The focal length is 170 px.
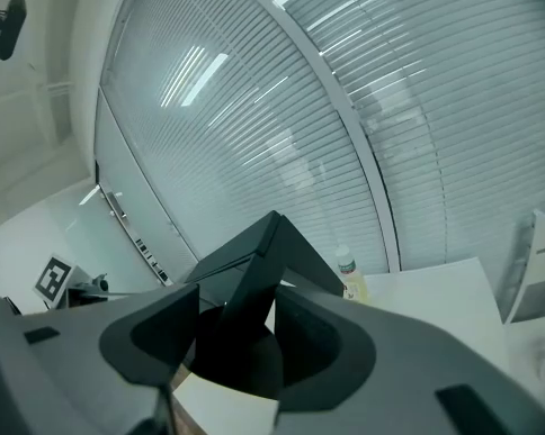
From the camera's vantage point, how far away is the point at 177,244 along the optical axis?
1.170 metres

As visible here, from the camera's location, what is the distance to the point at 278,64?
0.358 m

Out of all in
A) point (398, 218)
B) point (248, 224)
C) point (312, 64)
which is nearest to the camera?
point (312, 64)

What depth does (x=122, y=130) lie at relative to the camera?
2.634 feet

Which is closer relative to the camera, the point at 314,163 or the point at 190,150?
the point at 314,163

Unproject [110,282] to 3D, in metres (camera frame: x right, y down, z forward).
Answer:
(-2.647, 1.174, 1.999)

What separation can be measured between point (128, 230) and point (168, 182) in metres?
2.386

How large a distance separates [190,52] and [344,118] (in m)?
0.561

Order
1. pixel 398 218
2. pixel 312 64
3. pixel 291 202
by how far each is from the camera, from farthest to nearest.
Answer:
pixel 291 202, pixel 398 218, pixel 312 64

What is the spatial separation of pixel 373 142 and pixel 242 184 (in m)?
0.443

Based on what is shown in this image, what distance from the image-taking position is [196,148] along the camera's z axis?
623mm

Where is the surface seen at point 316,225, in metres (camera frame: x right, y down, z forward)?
(0.151, 0.027, 0.582)

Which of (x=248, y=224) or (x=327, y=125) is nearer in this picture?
(x=327, y=125)

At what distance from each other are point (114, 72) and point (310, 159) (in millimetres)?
1288

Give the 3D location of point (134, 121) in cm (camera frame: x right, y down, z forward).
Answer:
(-78.8, -56.3, 70.2)

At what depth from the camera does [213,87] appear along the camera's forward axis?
17.75 inches

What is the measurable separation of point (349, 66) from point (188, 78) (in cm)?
53.4

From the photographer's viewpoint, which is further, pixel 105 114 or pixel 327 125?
pixel 105 114

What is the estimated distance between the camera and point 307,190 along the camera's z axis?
1.745ft

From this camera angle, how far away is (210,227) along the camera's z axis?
86.4 cm

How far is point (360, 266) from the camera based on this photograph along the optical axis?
0.582 metres

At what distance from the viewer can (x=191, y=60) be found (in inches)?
16.23

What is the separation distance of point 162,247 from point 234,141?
54.11 inches
